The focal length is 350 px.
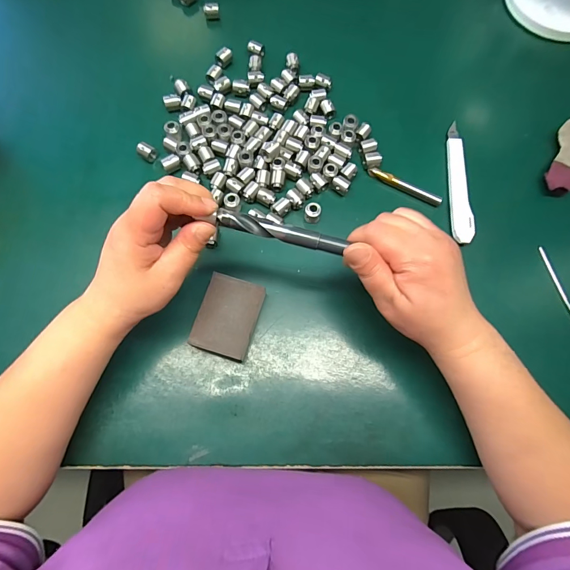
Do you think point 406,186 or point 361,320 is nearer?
point 361,320

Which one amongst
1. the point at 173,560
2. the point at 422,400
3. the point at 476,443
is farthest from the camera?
the point at 422,400

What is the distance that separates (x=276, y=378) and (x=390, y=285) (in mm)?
138

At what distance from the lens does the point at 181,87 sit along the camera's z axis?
0.396 meters

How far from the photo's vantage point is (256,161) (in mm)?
372

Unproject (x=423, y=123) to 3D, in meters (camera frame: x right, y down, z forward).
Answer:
(0.160, -0.186, 0.409)

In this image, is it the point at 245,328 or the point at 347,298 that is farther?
the point at 347,298

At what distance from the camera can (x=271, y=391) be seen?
0.318 m

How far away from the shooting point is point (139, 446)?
30.2cm

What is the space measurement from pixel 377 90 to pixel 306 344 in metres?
0.328

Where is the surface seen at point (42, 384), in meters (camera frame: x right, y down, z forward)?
(-0.170, 0.070, 0.249)

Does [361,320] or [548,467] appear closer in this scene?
[548,467]

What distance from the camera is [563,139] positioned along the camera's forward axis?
1.278 feet

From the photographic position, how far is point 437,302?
24.1 cm

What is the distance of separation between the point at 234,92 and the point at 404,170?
21.2cm

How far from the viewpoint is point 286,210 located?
0.362 meters

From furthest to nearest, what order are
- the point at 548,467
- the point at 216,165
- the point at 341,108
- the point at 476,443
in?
the point at 341,108
the point at 216,165
the point at 476,443
the point at 548,467

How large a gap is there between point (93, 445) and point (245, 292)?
182 millimetres

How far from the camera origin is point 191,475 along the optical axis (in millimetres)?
267

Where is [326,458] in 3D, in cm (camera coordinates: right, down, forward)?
(3.5, 14.9, 30.3)

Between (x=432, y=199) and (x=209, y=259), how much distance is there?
0.239 metres

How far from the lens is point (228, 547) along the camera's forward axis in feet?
0.721
